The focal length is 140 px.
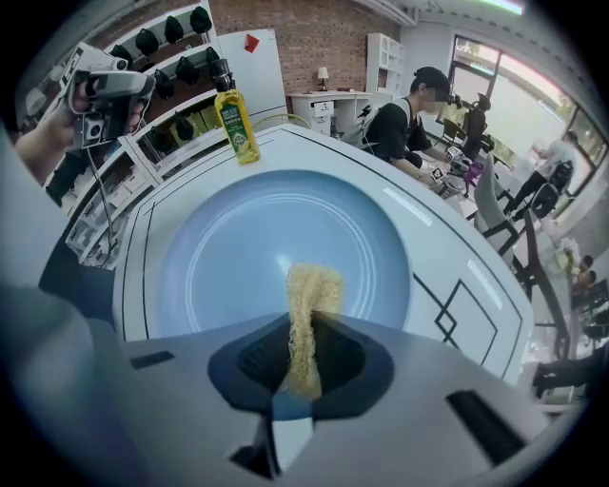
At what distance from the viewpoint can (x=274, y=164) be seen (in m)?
0.266

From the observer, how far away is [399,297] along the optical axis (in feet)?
0.326

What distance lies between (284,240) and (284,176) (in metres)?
0.091

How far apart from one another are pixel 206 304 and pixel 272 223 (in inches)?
4.85

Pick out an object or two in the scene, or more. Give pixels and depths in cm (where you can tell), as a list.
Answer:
- round pale-blue plate (227, 257): 16.0 cm
- sponge (310, 295)

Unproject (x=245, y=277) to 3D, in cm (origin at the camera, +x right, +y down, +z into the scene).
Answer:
(-6.3, 3.9, 14.7)

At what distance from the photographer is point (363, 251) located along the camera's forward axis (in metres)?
0.139

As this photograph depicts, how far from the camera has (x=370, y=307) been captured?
0.370 ft

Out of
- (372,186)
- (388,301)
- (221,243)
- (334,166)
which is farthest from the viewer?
(334,166)

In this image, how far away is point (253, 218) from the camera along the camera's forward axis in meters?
0.185

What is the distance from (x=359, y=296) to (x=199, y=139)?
1.874 meters

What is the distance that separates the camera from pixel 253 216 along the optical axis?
0.609ft

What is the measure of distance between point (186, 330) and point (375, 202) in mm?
239

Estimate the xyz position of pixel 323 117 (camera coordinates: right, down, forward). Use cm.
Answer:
(27.0, -167.8, 158.0)

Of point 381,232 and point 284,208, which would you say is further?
point 284,208

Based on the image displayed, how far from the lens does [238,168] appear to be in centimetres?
27.6

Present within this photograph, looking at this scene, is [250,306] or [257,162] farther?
[257,162]

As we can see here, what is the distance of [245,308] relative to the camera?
13.1 cm
